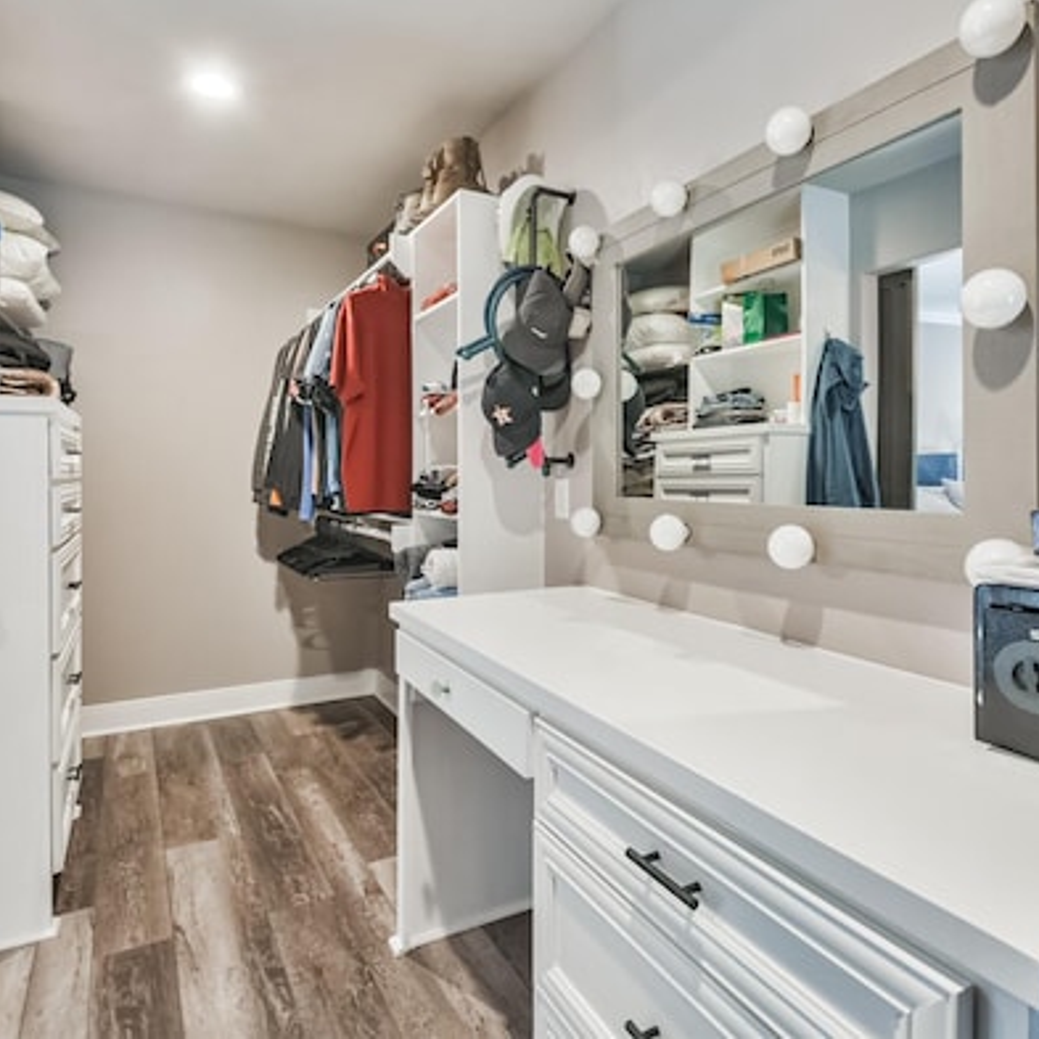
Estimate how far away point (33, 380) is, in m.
2.211
